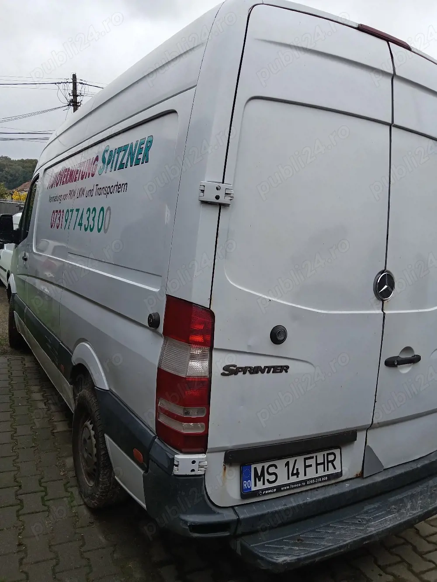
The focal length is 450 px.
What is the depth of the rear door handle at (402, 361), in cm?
217.9
